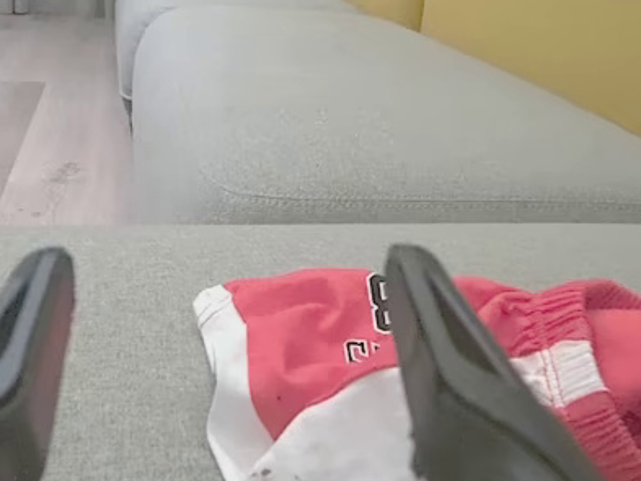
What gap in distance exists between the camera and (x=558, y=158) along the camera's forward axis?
0.804 meters

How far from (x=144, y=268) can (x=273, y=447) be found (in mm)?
183

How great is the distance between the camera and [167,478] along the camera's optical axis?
27.1cm

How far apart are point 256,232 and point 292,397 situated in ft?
0.769

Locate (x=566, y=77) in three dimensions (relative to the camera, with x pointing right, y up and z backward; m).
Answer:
(0.352, 0.236, -1.192)

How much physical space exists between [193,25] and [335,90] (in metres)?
0.554

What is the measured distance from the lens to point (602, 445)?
0.243 meters

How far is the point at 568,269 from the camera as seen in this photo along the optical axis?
0.474 meters

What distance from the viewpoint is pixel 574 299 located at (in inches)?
10.82

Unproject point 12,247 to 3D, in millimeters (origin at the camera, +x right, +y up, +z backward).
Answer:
(-176, -4, -441)

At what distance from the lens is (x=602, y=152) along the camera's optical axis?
851 millimetres

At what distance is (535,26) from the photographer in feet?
4.257

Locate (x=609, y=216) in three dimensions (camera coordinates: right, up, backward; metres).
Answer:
(0.261, 0.023, -0.765)

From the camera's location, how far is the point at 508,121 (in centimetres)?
89.3

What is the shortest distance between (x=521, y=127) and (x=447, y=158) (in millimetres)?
148

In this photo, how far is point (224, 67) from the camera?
1028 mm
